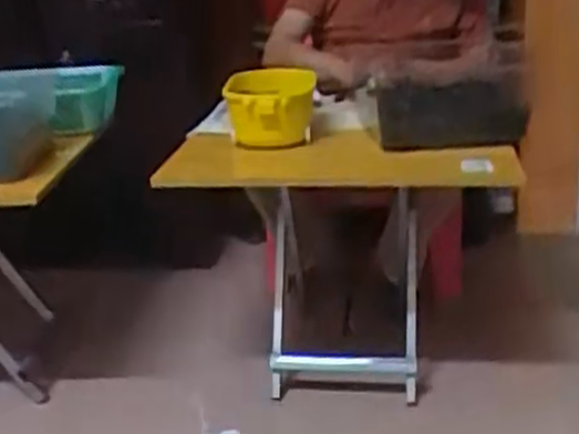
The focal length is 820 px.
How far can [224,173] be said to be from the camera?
132.0cm

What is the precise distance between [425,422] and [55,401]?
0.75m

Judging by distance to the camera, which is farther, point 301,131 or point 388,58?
point 388,58

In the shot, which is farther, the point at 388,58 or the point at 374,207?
the point at 388,58

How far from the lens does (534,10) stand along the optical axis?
2.25 m

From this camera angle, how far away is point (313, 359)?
5.193 ft

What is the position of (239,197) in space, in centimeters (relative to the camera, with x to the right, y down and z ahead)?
(-11.1, -4.3, 184.0)

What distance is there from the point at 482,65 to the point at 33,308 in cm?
115.8

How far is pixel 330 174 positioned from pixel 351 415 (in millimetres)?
585

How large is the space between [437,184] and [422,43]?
0.52m

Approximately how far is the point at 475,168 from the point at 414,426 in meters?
0.62

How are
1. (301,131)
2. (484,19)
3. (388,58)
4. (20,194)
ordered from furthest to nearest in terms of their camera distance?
1. (484,19)
2. (388,58)
3. (301,131)
4. (20,194)

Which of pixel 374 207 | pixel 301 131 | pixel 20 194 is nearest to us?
pixel 20 194

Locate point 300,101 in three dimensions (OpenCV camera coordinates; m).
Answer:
(0.019, -0.196, 1.392)

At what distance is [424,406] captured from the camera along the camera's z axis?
165.8 cm

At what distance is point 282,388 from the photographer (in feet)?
5.41

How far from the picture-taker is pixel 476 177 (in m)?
1.35

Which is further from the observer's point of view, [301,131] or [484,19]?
[484,19]

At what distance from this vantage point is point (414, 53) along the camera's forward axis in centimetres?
179.3

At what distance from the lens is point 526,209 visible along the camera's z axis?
268.6 cm

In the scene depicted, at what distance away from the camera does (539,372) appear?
1.71 m

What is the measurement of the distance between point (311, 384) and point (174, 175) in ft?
1.84

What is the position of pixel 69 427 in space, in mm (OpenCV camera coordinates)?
(-447, 428, 1663)
